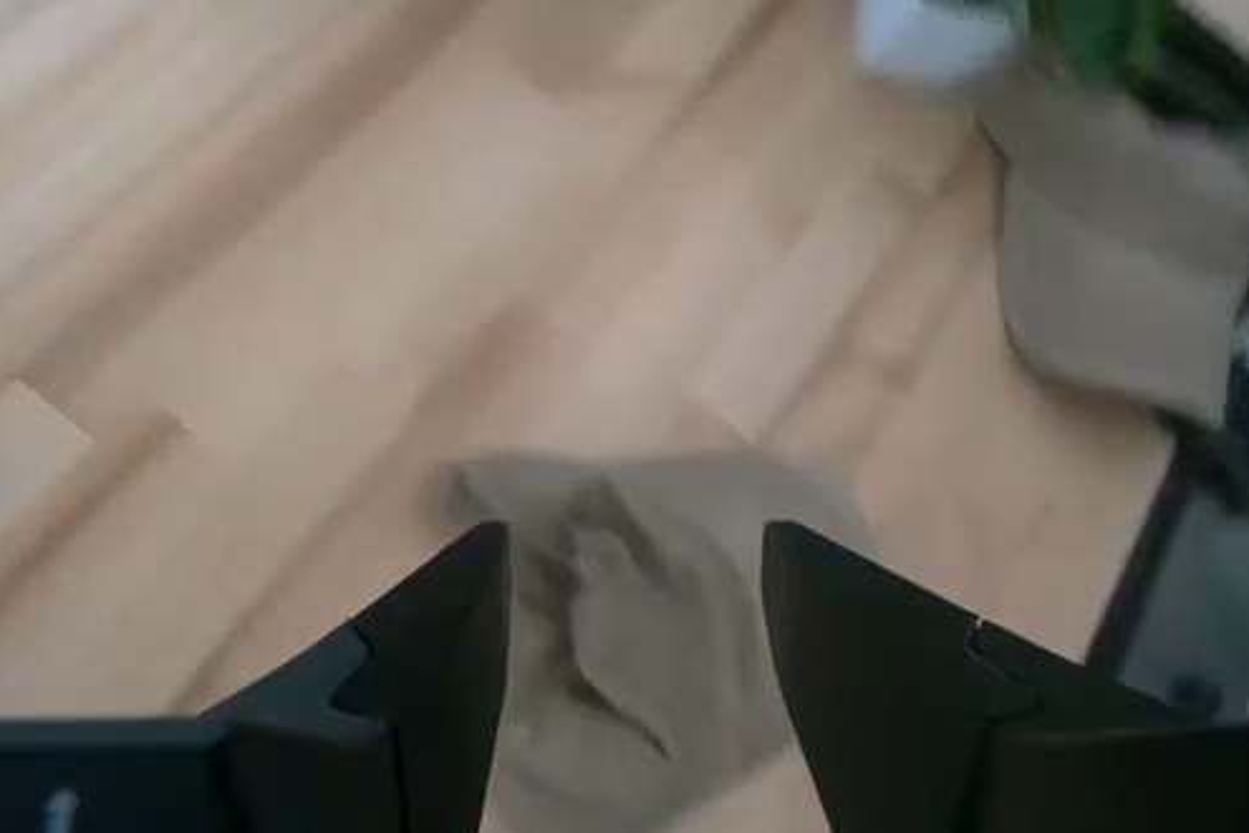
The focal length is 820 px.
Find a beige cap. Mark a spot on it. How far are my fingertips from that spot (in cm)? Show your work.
Where the fingertips would meet: at (642, 565), depth: about 11.0 cm
Beige cap: at (1151, 203), depth: about 42.9 cm
Forward = object depth - fingertip depth = 42.9 - 11.0 = 31.9 cm
Right of the fingertips: about 30.1 cm
Down from the fingertips: about -13.6 cm
Total distance = sqrt(forward^2 + right^2 + down^2) = sqrt(31.9^2 + 30.1^2 + (-13.6)^2) = 45.9 cm
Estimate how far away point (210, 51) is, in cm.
39.0
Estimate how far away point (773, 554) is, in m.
0.10
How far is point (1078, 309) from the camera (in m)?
0.44
